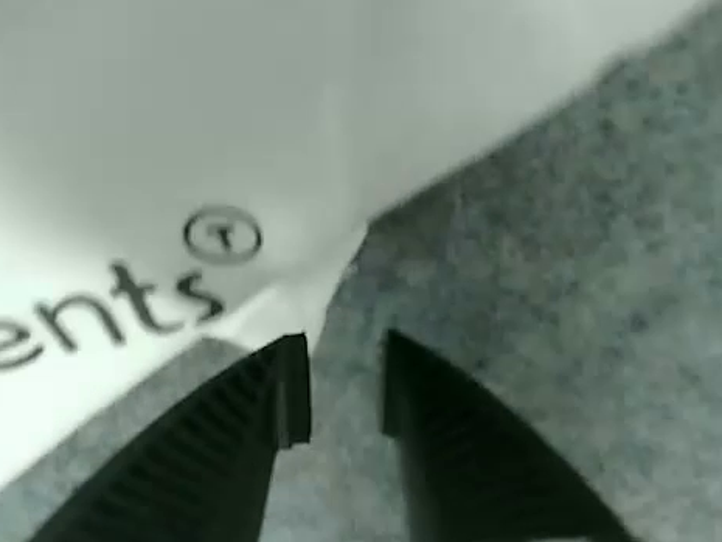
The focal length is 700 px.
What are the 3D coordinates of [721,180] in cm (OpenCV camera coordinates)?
(7.2, -1.8, 14.1)

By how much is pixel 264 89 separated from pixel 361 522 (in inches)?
5.11

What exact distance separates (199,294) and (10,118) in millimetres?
49

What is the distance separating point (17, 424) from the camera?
0.16m

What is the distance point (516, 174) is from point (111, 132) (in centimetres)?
7.6

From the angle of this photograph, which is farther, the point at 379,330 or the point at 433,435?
the point at 379,330

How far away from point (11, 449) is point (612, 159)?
147 mm

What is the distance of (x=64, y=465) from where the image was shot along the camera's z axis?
17.2cm

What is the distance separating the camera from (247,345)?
0.15 meters

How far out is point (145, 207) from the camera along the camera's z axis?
13.1 centimetres

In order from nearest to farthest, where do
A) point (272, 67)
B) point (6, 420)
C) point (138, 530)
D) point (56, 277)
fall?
point (138, 530), point (272, 67), point (56, 277), point (6, 420)

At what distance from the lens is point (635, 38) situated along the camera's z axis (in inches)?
4.77

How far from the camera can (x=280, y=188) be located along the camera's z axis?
0.13 m

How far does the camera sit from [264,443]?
11.1 cm

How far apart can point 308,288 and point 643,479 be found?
0.384 ft

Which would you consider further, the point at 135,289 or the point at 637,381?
the point at 637,381

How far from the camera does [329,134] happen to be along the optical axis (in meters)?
0.13

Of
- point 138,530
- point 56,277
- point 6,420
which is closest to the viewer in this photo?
point 138,530

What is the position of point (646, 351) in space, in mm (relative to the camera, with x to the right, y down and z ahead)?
(68, 19, 170)

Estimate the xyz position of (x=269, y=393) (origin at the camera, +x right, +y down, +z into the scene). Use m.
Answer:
(-0.015, 0.020, 0.116)

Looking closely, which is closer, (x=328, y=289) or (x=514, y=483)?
(x=514, y=483)

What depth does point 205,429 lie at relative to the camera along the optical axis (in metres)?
0.11
